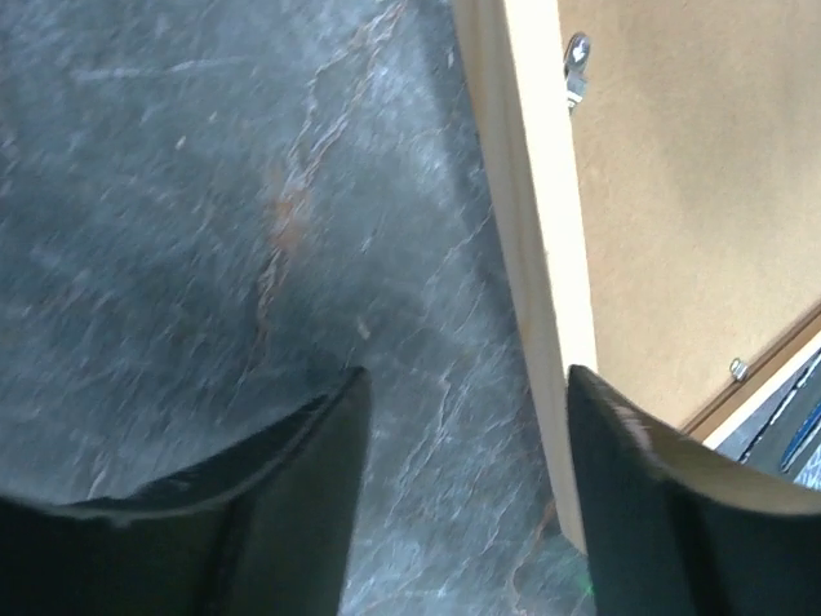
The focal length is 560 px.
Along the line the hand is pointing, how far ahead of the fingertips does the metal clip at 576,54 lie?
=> 6 centimetres
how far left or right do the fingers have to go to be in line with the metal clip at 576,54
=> right 3 centimetres
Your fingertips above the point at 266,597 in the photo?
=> yes
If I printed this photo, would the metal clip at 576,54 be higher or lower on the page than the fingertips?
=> higher
